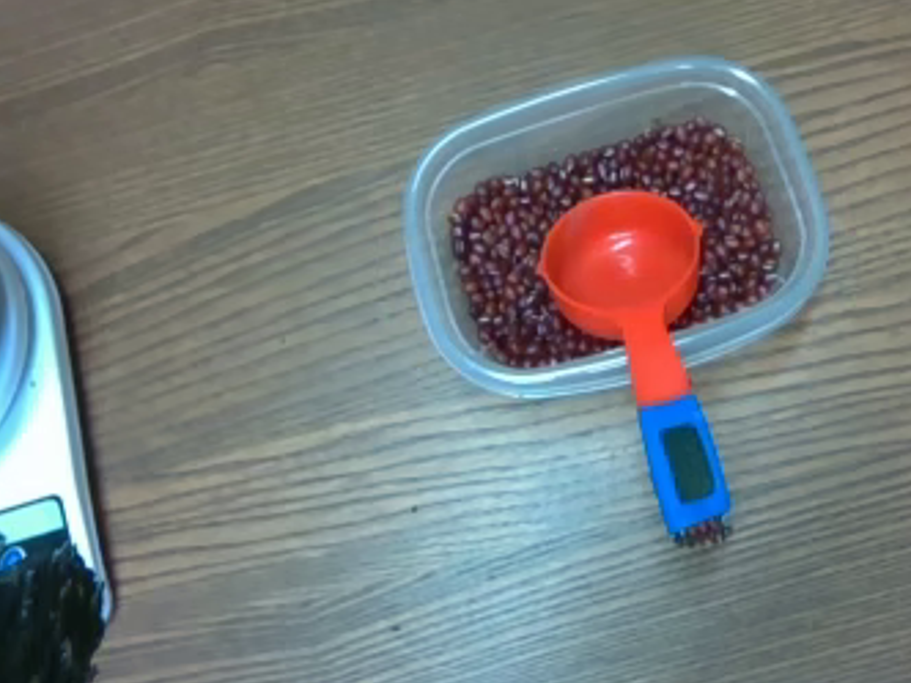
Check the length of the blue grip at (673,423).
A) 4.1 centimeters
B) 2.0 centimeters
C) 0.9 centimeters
A) 4.1 centimeters
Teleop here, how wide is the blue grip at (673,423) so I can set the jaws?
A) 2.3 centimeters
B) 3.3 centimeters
A) 2.3 centimeters
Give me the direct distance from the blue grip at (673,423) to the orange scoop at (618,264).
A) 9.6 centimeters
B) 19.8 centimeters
A) 9.6 centimeters
